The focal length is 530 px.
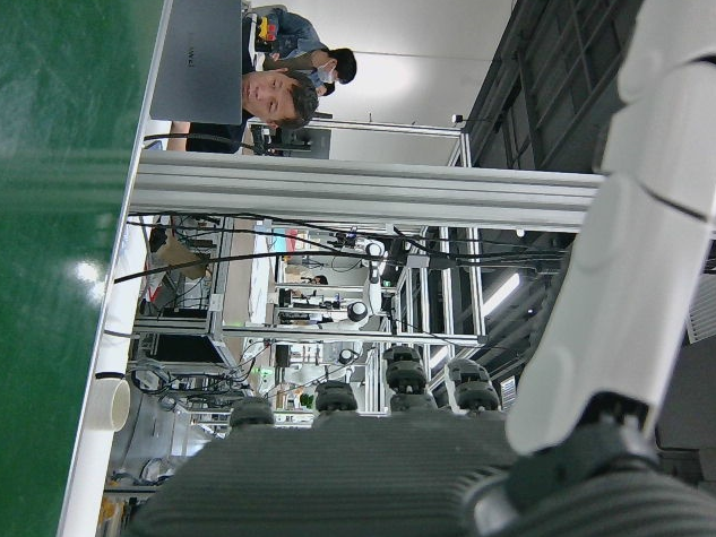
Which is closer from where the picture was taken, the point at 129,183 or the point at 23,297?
the point at 23,297

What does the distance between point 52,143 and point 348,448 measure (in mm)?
237

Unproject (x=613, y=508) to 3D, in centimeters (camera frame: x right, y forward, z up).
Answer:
(3.0, 6.2, -2.9)

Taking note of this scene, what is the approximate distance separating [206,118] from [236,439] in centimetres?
118.8

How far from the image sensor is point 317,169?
524mm

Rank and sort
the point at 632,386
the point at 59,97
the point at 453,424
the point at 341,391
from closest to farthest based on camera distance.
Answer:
the point at 632,386, the point at 453,424, the point at 341,391, the point at 59,97

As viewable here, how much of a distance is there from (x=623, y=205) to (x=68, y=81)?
11.04 inches

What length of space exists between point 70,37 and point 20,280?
0.418ft

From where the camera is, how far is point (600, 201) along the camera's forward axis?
0.07 metres

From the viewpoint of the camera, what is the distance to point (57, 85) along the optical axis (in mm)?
254

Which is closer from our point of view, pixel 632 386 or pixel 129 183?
pixel 632 386

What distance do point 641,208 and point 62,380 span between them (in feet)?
0.98

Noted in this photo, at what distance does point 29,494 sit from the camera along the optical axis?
25.5 cm

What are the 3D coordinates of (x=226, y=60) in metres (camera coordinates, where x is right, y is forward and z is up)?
(-0.297, 1.191, 0.472)

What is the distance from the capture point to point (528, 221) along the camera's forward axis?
543 millimetres

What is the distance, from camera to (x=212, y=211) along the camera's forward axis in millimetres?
525

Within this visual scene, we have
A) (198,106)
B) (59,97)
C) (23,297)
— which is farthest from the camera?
(198,106)

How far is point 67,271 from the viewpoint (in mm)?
281

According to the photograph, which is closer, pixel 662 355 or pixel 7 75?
pixel 662 355

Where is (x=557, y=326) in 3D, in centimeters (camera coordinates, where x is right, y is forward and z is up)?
(2.9, 7.6, -0.8)

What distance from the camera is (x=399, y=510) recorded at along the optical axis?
76 millimetres

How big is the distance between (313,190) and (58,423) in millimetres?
307

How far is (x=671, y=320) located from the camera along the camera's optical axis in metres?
0.07
